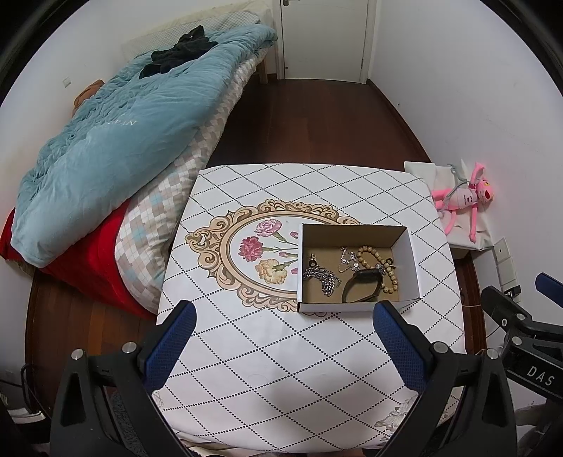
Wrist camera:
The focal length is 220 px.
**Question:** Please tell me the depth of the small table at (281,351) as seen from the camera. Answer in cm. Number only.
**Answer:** 29.6

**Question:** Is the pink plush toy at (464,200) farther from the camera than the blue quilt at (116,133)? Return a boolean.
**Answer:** True

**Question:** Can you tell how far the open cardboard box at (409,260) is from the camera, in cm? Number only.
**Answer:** 29.8

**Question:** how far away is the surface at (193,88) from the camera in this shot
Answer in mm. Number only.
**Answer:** 499

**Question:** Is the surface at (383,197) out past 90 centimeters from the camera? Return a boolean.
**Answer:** False

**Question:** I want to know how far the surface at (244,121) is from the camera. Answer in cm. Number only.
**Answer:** 136.6

